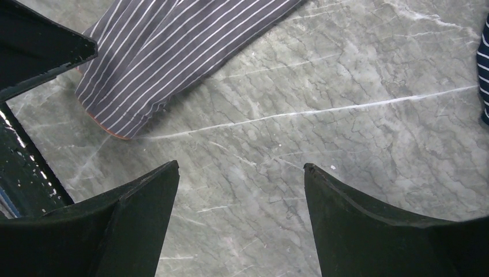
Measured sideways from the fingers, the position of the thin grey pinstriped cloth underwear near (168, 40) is 57 millimetres to the left.
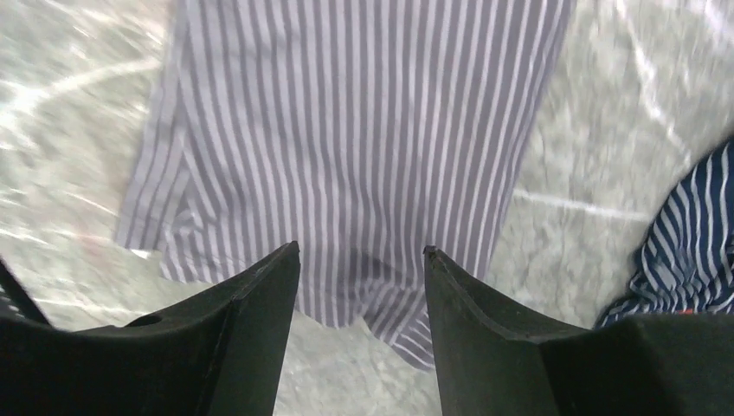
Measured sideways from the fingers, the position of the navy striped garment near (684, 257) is 191 millimetres to the right.
